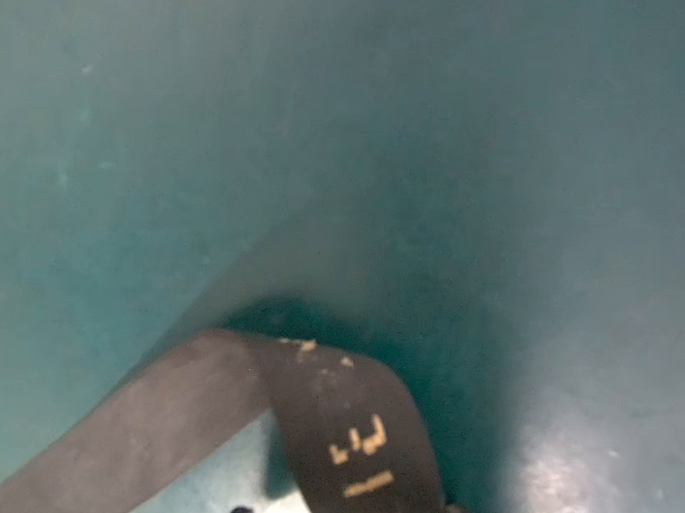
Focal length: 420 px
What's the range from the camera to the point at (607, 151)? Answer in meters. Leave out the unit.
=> 0.084
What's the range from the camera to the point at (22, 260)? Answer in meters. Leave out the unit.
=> 0.104
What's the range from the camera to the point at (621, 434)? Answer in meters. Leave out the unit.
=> 0.089
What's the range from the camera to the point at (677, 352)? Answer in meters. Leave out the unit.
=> 0.086
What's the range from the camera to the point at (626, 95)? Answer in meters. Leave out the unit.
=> 0.083
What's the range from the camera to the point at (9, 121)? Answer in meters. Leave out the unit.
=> 0.100
